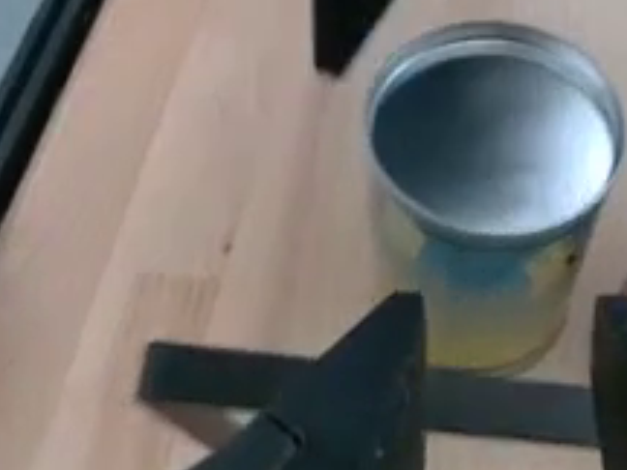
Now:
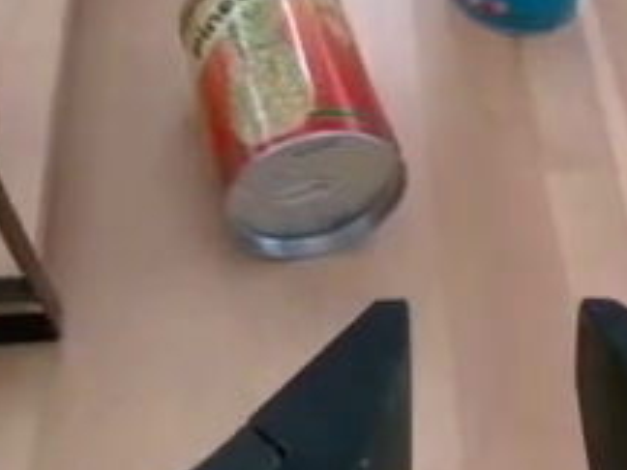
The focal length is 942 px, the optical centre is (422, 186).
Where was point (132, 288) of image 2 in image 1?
out of view
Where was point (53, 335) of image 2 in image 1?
out of view
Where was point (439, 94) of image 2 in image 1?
out of view
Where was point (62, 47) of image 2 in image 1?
out of view
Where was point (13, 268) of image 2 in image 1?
out of view
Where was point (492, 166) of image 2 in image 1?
out of view
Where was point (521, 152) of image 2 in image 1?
out of view
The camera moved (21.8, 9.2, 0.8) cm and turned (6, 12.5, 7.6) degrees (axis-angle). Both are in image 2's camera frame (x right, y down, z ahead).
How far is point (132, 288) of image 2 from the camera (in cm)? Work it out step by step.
Same point in image 1: out of view, so can't triangulate
Depth by eye ≈ 34.0 cm
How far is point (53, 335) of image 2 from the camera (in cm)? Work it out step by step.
Same point in image 1: out of view, so can't triangulate
Depth by eye ≈ 32.0 cm
